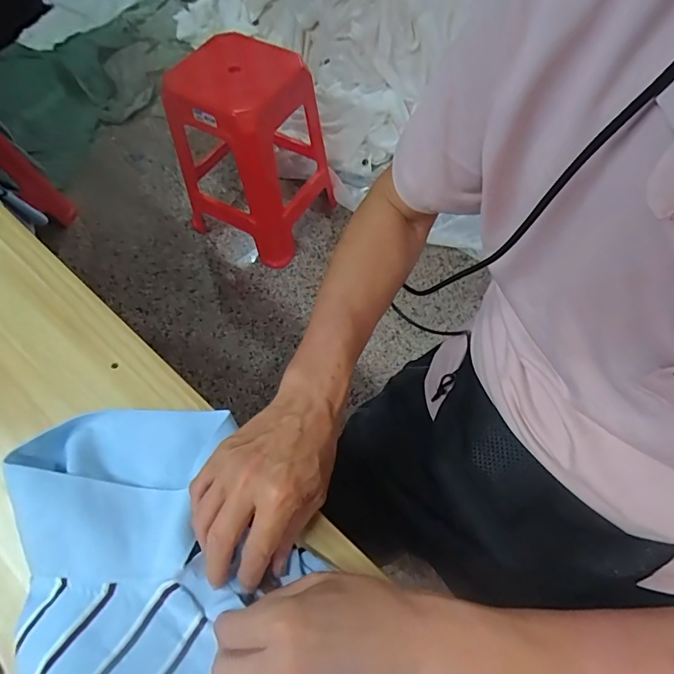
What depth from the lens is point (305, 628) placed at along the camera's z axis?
268 millimetres

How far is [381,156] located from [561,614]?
1.443 meters

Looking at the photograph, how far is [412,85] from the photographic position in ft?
4.632

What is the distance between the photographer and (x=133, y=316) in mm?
1289

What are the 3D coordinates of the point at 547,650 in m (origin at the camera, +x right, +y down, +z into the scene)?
(0.131, 0.195, 0.271)

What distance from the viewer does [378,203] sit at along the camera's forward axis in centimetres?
42.9

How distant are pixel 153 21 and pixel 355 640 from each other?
255.6 cm

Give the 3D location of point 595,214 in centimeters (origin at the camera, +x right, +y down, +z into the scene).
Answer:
(14.5, -6.9, 24.6)

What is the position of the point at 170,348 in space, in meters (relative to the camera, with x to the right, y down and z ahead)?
(-0.461, 0.032, 1.238)

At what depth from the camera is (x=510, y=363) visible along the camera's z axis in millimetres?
380

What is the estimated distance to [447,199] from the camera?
368 millimetres

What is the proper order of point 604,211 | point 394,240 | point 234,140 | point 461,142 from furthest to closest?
1. point 234,140
2. point 394,240
3. point 461,142
4. point 604,211

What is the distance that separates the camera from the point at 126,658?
0.317 m

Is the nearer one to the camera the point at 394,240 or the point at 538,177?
the point at 538,177

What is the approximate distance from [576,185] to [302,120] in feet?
4.358

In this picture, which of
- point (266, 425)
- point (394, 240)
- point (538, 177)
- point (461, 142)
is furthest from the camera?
point (394, 240)

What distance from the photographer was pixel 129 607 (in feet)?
1.097

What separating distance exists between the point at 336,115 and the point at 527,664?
5.027 feet

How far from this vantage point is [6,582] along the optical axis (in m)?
0.365

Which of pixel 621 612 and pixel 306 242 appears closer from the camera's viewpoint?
pixel 621 612

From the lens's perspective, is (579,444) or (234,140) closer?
(579,444)

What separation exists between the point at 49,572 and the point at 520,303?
418 millimetres

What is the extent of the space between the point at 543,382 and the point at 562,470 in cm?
7.3
